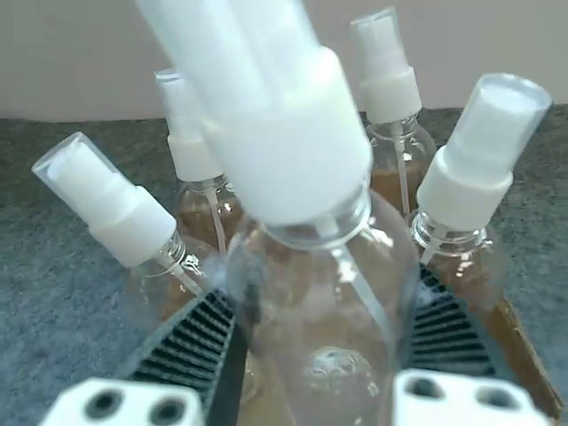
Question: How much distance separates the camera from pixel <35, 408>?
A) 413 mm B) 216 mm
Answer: B

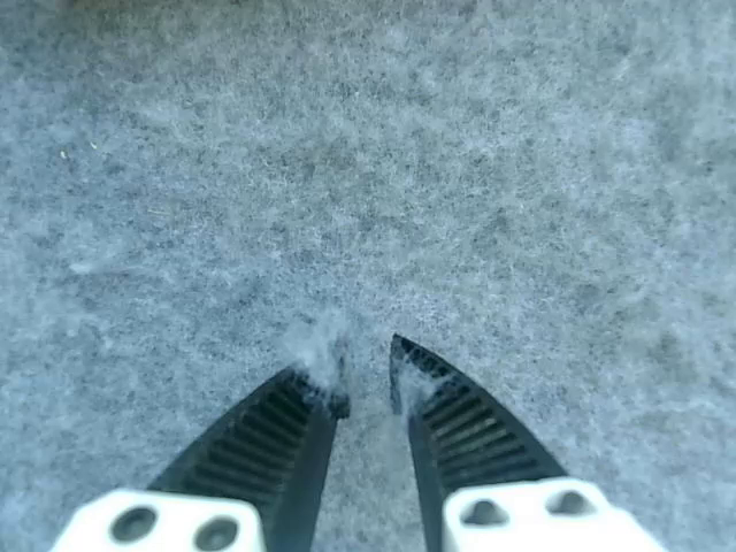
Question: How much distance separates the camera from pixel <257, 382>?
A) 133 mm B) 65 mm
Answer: A

